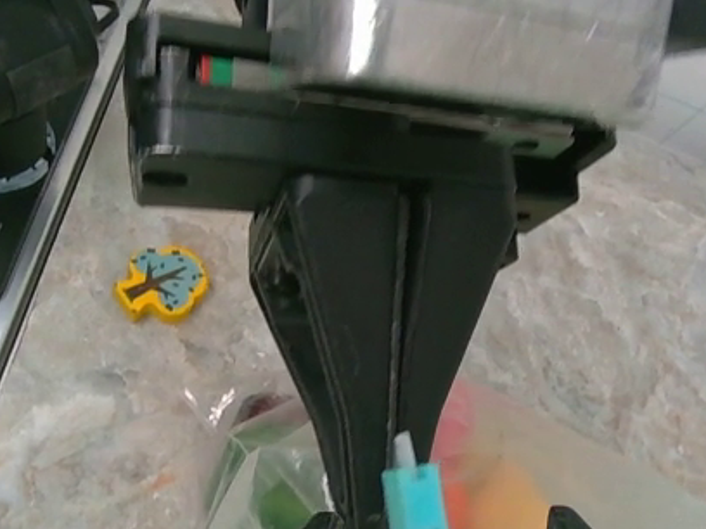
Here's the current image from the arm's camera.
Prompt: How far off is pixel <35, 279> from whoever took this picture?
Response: roughly 430 mm

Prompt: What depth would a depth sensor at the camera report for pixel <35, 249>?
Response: roughly 434 mm

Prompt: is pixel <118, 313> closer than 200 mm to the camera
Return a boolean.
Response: false

